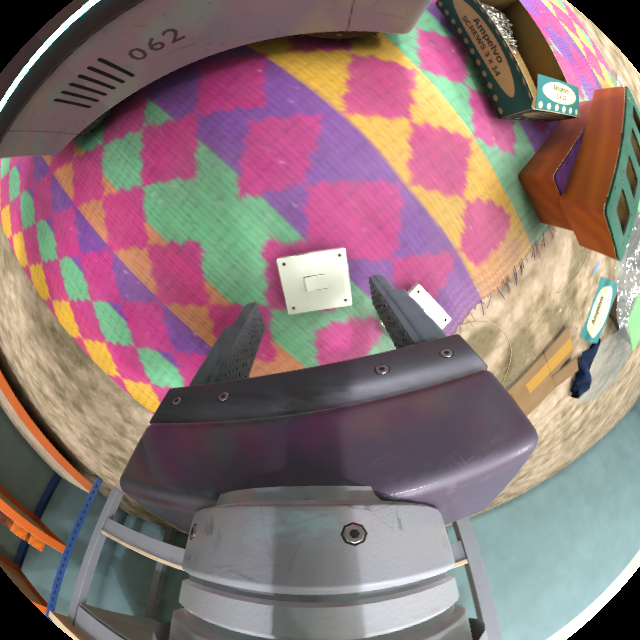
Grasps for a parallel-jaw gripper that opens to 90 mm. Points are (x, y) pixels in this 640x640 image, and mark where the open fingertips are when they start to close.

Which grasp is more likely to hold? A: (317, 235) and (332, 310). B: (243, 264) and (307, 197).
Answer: A

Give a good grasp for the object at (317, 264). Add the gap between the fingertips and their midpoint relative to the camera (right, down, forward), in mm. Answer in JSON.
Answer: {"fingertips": [[273, 283], [357, 269]], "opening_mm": 85, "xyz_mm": [-4, -43, 237]}

